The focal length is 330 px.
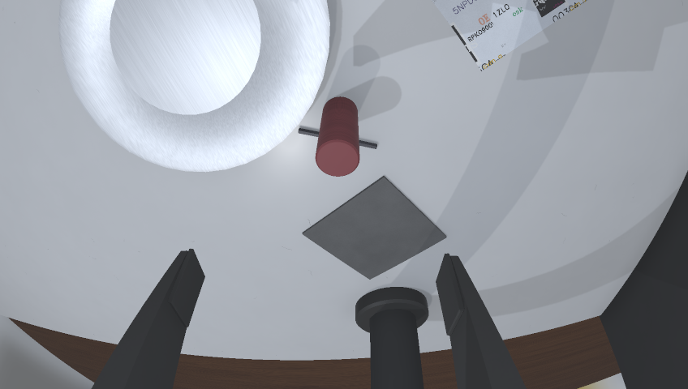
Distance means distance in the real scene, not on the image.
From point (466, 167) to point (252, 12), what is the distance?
0.654 ft

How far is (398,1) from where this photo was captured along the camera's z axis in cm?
18.2

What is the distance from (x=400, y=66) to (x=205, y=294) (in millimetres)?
355

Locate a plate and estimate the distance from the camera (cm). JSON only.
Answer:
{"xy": [195, 74], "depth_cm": 20.9}

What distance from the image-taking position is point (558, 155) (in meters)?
0.250

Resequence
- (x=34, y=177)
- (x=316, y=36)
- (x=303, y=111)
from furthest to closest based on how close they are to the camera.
(x=34, y=177) → (x=303, y=111) → (x=316, y=36)

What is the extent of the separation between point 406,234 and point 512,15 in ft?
0.688

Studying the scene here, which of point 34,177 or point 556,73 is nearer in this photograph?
point 556,73

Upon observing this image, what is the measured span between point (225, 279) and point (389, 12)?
0.329 meters

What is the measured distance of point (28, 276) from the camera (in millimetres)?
427

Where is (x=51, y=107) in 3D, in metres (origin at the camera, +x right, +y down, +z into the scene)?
(-0.273, -0.082, 0.221)

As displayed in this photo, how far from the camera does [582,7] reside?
169 millimetres

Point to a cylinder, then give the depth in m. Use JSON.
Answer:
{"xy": [338, 138], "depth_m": 0.180}

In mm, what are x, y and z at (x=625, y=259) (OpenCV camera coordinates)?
(402, 93, 352)

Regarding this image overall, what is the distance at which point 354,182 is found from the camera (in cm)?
27.5

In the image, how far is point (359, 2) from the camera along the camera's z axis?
0.184 m

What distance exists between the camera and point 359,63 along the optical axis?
21.0 cm

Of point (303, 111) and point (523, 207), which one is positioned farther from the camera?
point (523, 207)

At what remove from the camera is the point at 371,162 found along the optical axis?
261mm

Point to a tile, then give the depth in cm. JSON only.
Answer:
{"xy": [376, 230], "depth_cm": 30.7}
